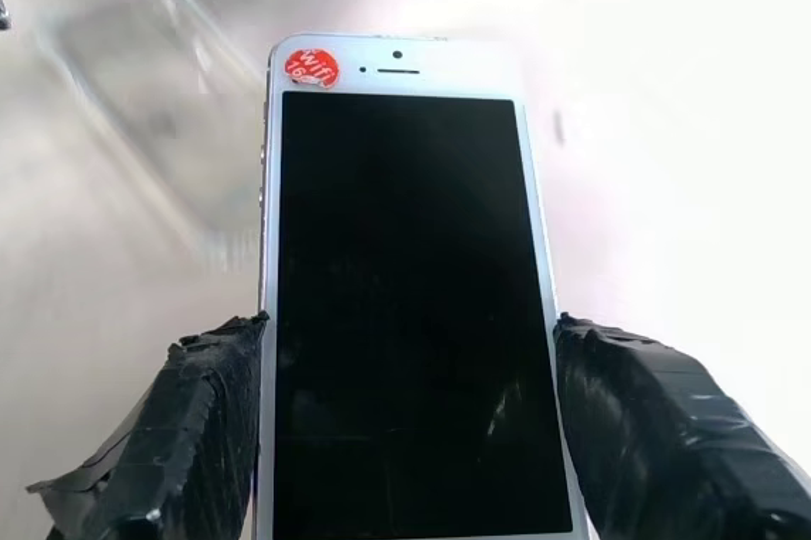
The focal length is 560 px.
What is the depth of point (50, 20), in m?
0.21
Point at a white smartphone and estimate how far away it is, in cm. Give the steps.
Position in the image: (413, 326)
Edge pixels: (265, 336), (552, 336)
Size in pixels = 552 - 265 = 287 px
Actual size ≈ 5.1 cm
Depth = focal length · actual size / size in pixels = 560 · 5.1 / 287 = 10.0 cm
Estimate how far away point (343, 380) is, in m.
0.10
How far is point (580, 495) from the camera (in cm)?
9.0
